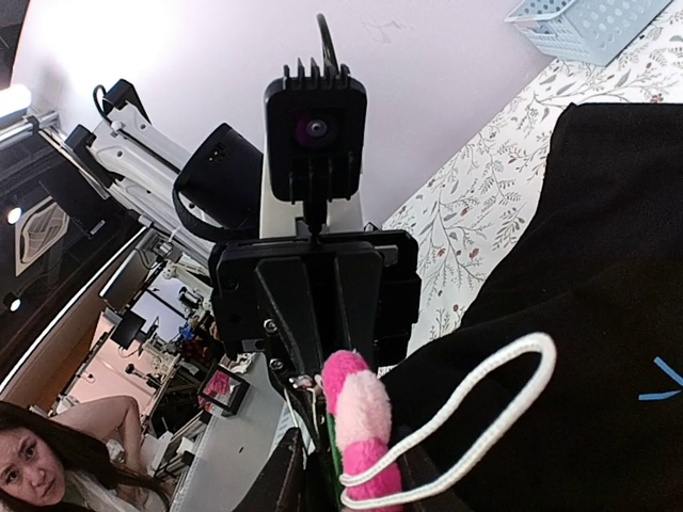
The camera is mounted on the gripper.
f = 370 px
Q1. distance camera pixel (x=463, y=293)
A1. 303mm

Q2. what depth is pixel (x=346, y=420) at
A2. 72mm

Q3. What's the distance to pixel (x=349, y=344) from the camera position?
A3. 121mm

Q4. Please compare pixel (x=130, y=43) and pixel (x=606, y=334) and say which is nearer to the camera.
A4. pixel (x=606, y=334)

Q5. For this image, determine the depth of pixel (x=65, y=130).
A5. 645mm

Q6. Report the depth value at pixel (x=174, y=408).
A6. 3032mm

